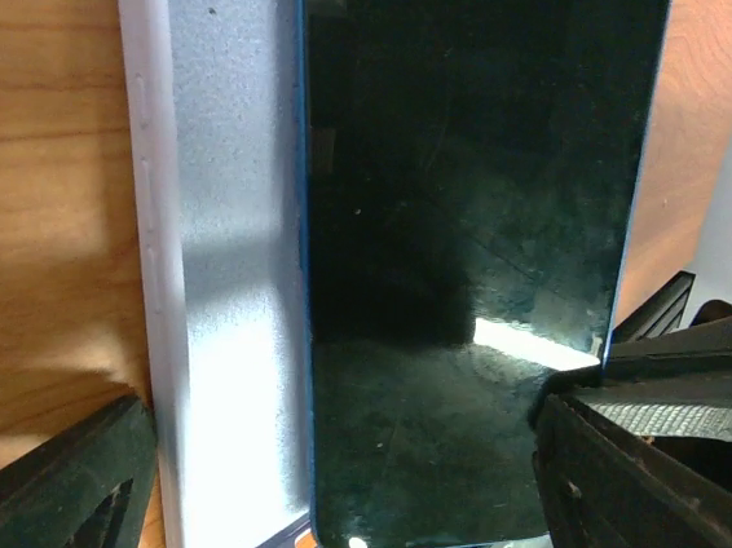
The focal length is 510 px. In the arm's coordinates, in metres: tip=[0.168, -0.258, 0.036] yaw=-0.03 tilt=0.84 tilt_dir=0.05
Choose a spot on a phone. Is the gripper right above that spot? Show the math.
Phone: pixel (480, 62)
Going straight down, the gripper lands at: (263, 375)
Offset right in the image ≈ 0.028 m
Offset up in the image ≈ 0.065 m
Image right, in the arm's axes = (cos(yaw), sin(yaw)) = (cos(-0.03), sin(-0.03)) = (1.000, -0.030)
Image up, in the arm's axes = (-sin(yaw), cos(yaw)) = (0.030, 1.000)
Move = offset right × image right + offset up × image up = 0.028 × (1.000, -0.030) + 0.065 × (0.030, 1.000) = (0.030, 0.064) m
New position = tip + move = (0.168, -0.258) + (0.030, 0.064) = (0.198, -0.194) m
Length of the move = √(0.030² + 0.064²) = 0.071 m
Lined up (within 0.02 m)? 0.071 ≥ 0.02, so no
